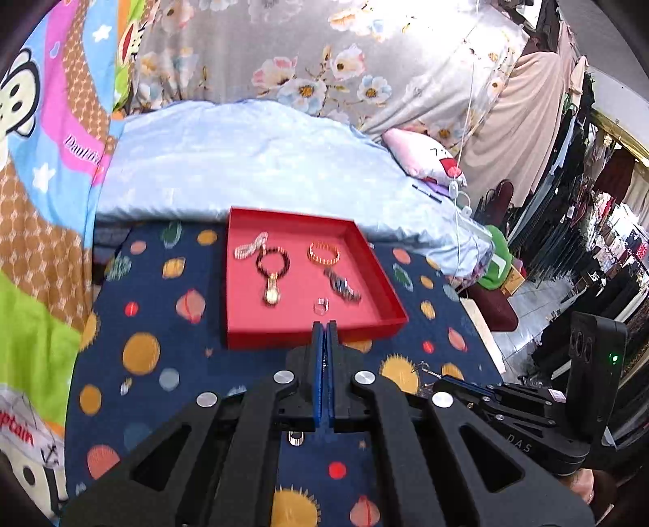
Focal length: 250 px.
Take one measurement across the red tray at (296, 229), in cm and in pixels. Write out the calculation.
Physical span ~ 24.9 cm
Edge pixels: (226, 278), (387, 278)
Span in pixels = 387 - 226 = 161 px
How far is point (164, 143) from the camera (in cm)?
51.4
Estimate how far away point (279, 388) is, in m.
0.073
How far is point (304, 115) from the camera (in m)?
1.014
